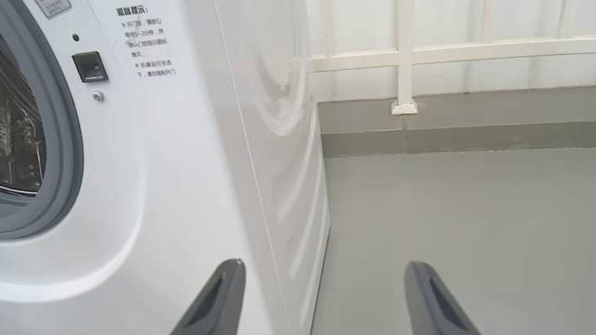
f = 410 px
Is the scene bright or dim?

The scene is bright and evenly lit.

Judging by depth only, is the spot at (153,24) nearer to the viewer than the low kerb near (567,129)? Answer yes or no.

yes

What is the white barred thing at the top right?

It is a railing.

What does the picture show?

A white front-loading washing machine stands on a grey floor near a white railing, with two dark gripper fingers at the bottom edge.

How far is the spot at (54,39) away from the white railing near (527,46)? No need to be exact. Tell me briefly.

Roughly 1033 mm in a straight line.

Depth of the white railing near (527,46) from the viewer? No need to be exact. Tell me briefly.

1001 mm.

